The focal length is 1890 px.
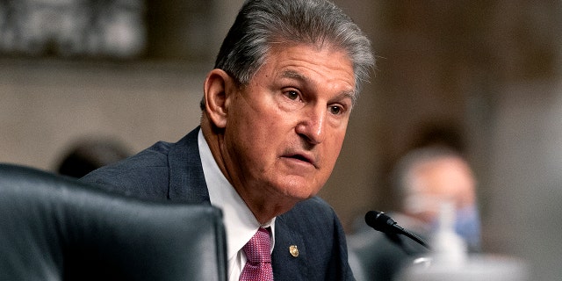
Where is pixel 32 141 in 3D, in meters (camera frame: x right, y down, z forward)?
(-1.57, 0.01, 11.86)

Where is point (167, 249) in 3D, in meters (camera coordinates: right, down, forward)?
(-0.15, 0.14, 2.42)

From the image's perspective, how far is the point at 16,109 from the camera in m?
11.7

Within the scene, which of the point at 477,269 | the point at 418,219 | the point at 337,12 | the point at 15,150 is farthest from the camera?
the point at 15,150

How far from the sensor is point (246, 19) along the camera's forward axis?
4.21 m

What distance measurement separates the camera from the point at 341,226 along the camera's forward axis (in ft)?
16.2

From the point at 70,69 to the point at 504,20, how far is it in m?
3.42

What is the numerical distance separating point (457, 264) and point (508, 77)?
10277 millimetres

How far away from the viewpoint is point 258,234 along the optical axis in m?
4.26

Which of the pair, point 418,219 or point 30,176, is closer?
point 30,176

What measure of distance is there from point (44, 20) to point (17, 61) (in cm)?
31

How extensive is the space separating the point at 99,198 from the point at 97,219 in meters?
0.04

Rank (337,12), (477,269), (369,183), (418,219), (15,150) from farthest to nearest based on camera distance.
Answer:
(369,183), (15,150), (418,219), (337,12), (477,269)

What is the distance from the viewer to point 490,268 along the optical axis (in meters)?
3.63

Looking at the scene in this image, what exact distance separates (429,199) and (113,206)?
6.37 m

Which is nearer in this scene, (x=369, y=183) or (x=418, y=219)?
(x=418, y=219)

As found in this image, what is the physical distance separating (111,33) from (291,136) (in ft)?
26.6

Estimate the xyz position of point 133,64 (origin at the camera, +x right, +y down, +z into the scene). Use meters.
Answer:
(-0.97, -0.50, 12.30)

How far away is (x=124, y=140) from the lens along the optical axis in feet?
40.0

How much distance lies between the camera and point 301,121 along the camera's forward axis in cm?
403

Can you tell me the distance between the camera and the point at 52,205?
2.42 metres

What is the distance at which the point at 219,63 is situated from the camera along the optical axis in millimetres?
4336

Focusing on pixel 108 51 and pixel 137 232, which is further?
pixel 108 51
